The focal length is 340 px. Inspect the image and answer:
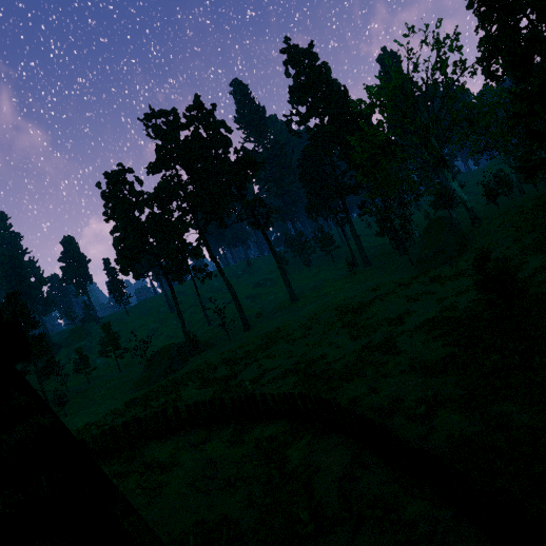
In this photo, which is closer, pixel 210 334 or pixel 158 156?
pixel 158 156

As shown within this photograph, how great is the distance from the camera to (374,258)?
6543 cm

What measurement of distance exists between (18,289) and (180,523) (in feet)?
284

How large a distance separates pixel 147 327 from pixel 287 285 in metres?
40.8

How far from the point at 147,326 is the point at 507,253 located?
7350cm

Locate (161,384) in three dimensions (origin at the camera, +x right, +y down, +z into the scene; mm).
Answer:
(-11521, 11593, 36451)

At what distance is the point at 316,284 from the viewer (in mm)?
62203

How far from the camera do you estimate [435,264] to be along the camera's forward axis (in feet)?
116

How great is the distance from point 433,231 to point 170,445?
34700 millimetres

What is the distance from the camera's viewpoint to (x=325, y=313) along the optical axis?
1410 inches

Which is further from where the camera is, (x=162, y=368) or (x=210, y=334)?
(x=210, y=334)

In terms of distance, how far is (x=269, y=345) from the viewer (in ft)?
106

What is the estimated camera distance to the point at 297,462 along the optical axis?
470 inches

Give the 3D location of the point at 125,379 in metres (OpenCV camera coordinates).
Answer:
(-20.72, 15.14, 49.83)

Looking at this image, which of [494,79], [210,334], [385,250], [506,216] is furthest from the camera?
[385,250]

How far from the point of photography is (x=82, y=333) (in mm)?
80966

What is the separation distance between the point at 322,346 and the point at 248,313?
41.4 meters

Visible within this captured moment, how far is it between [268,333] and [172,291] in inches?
821

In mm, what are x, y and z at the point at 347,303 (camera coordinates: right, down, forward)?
(8105, 3250, 36206)

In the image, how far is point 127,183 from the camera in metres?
51.1

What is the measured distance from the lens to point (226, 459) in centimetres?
1410

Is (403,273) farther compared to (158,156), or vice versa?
(158,156)

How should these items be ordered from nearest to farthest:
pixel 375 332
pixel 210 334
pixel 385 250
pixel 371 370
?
pixel 371 370 < pixel 375 332 < pixel 210 334 < pixel 385 250
